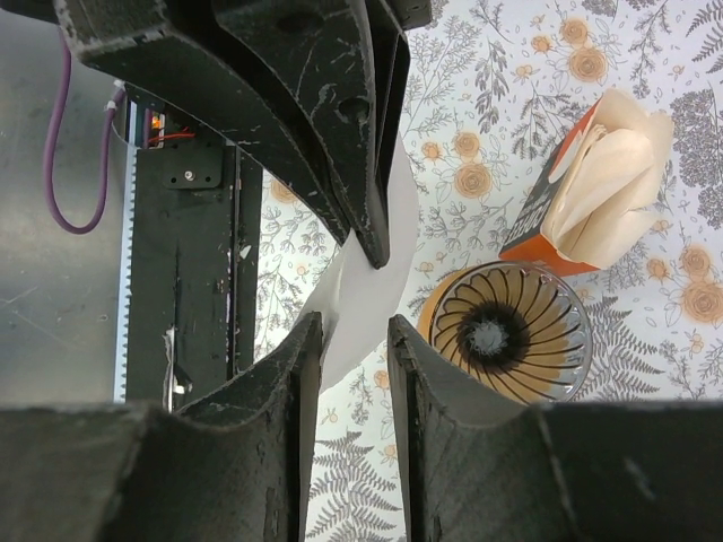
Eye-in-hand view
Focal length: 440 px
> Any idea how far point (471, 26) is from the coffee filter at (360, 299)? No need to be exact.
45 cm
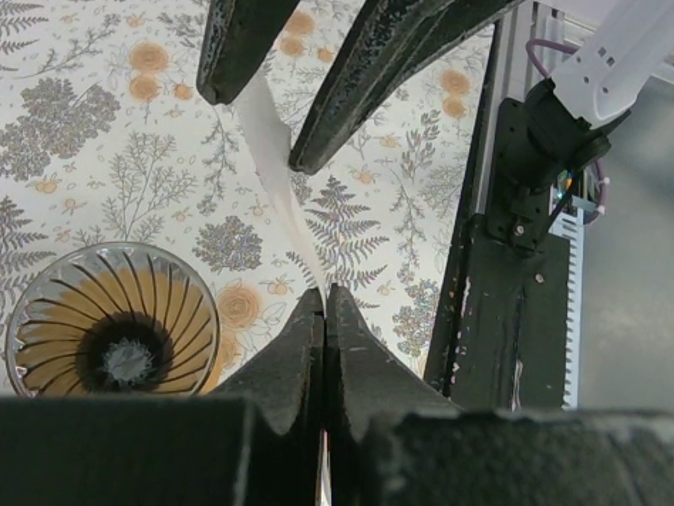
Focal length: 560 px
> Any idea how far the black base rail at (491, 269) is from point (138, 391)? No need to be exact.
36 cm
